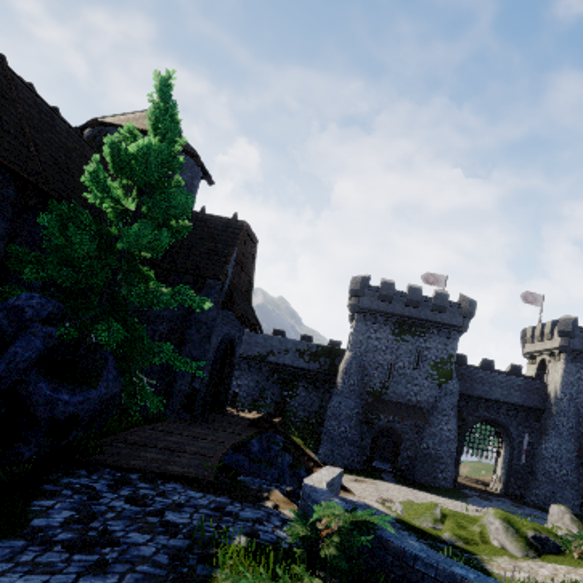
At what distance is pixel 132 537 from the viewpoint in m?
7.54

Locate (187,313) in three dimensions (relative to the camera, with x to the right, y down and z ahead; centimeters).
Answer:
(-419, 102, 2240)

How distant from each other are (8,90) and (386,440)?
153 feet

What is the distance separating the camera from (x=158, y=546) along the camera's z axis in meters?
7.24

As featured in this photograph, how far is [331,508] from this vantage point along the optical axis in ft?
21.4

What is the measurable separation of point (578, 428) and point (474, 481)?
14.1 meters

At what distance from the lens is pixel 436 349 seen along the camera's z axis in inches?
1806

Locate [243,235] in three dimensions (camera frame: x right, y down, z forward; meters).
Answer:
(-2.01, -2.48, 24.12)

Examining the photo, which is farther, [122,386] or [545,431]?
[545,431]

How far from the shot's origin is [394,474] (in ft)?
144

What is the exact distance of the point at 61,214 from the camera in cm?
1278

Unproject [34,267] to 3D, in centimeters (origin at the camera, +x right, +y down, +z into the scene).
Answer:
(-555, -48, 1237)

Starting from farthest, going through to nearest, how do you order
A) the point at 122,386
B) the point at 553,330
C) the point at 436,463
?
1. the point at 553,330
2. the point at 436,463
3. the point at 122,386

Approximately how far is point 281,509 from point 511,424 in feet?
143

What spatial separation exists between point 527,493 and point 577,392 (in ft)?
34.3

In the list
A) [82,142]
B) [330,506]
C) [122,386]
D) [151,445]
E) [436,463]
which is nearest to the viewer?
[330,506]

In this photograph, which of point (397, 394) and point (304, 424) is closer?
point (397, 394)

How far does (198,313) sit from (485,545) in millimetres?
14207

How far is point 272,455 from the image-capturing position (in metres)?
17.0

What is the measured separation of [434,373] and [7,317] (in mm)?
40077

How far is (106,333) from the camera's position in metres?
11.2

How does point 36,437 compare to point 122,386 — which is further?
point 122,386

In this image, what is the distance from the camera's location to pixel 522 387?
154 ft
